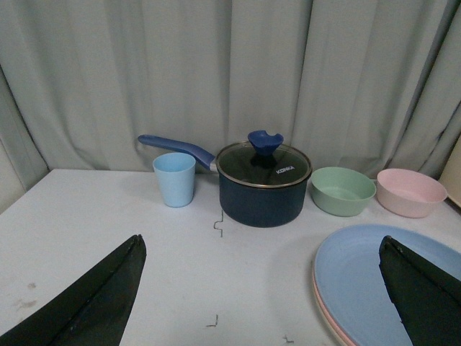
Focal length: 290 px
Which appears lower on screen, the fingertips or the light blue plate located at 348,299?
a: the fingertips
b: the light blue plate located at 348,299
b
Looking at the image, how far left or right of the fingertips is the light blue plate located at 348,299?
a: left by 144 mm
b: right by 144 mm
b
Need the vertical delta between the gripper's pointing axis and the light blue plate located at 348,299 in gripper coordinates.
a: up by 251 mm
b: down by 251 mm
b
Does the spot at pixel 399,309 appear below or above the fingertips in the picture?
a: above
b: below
b
